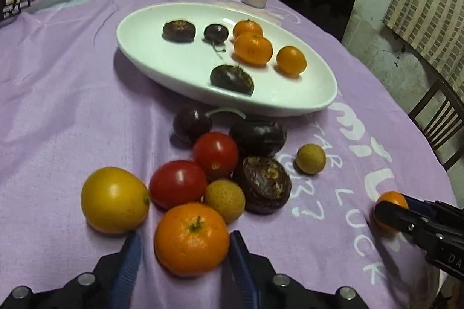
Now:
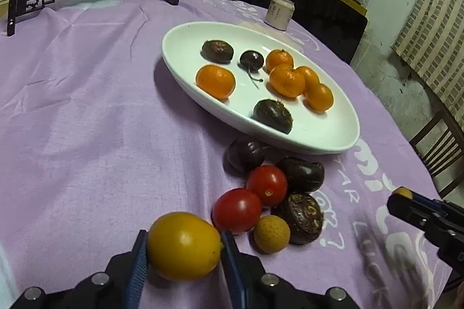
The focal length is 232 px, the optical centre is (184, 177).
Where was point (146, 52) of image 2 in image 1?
[109, 39]
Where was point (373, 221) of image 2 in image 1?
[361, 188]
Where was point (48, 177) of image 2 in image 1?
[7, 160]
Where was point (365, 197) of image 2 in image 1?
[350, 162]
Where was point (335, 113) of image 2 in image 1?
[309, 75]
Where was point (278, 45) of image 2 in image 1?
[248, 17]
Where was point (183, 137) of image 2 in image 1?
[134, 111]
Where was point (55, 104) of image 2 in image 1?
[20, 97]
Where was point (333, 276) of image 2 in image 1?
[309, 250]
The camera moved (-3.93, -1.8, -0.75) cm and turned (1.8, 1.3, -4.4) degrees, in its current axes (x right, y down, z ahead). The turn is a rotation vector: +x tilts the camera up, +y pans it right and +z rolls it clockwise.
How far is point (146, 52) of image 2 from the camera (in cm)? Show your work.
Same point in image 1: (109, 39)
Lens distortion: too large to triangulate
Estimated depth ≈ 25.7 cm
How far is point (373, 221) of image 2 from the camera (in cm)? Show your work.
Same point in image 1: (361, 188)
Lens distortion: too large to triangulate
Estimated depth ≈ 18.0 cm
